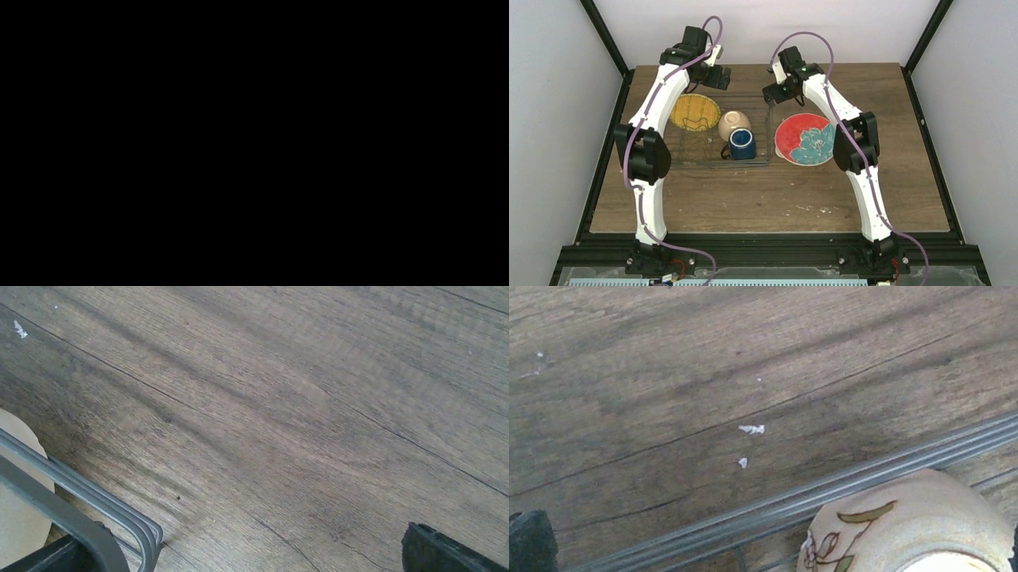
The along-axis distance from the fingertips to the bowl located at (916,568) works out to seven centimetres.
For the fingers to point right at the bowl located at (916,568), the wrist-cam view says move down.
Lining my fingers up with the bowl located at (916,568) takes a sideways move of five centimetres right.
